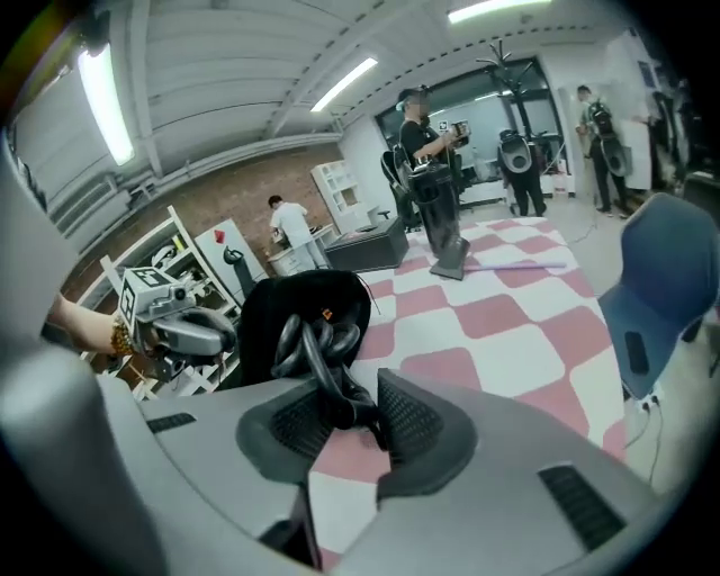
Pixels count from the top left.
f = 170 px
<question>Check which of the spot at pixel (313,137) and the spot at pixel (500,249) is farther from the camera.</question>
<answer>spot at pixel (313,137)</answer>
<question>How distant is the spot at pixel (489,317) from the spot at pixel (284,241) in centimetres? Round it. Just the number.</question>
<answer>308</answer>
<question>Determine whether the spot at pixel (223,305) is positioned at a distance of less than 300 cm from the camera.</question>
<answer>yes</answer>
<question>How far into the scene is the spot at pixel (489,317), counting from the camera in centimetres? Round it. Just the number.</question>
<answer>19</answer>
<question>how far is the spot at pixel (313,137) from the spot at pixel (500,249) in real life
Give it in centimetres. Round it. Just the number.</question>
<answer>407</answer>
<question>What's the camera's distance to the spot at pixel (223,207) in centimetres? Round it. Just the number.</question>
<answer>221</answer>
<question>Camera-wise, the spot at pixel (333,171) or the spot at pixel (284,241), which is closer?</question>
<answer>spot at pixel (284,241)</answer>
